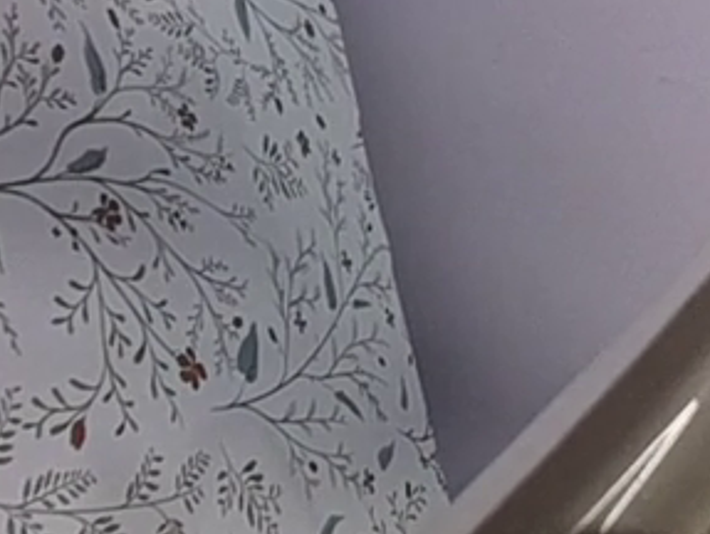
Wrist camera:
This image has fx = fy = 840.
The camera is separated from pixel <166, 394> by 34.2 centimetres.
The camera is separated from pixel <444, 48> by 67.0 centimetres.
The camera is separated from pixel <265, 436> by 40.0 centimetres.
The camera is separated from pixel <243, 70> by 47.6 centimetres.
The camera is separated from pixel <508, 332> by 63.9 centimetres.
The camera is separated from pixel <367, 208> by 59.5 centimetres.
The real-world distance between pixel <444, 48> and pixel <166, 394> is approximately 42.8 centimetres.
